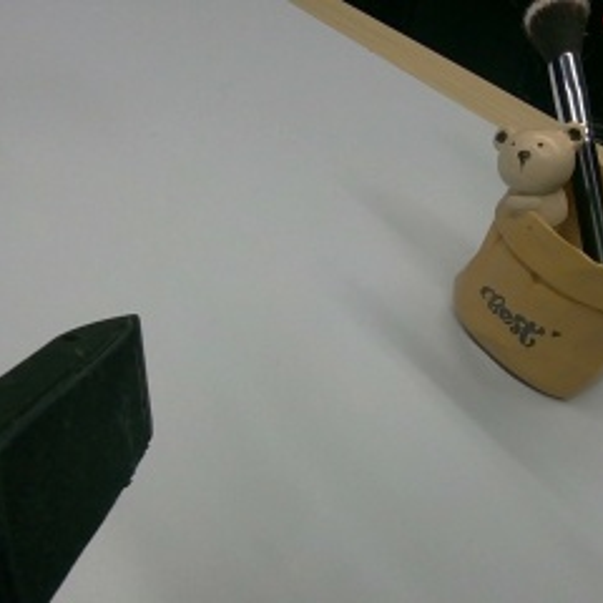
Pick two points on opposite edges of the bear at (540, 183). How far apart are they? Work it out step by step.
True size ≈ 3.1 cm
Edges: (540, 129), (540, 214)
Size in the image = 214 − 129 = 85 px
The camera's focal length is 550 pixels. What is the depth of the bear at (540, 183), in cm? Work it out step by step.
Depth = focal length × true size / size in the image = 550 × 3.1 / 85 = 20.1 cm
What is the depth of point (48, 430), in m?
0.063
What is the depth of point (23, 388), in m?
0.065
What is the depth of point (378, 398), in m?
0.230
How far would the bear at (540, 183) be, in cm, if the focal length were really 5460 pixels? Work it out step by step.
Depth = focal length × true size / size in the image = 5460 × 3.1 / 85 = 199.1 cm
